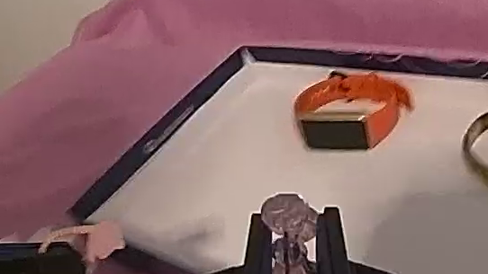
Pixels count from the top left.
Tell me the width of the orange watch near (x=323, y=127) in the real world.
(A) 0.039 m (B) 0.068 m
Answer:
(B)
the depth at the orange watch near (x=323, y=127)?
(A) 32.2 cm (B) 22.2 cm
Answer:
(A)
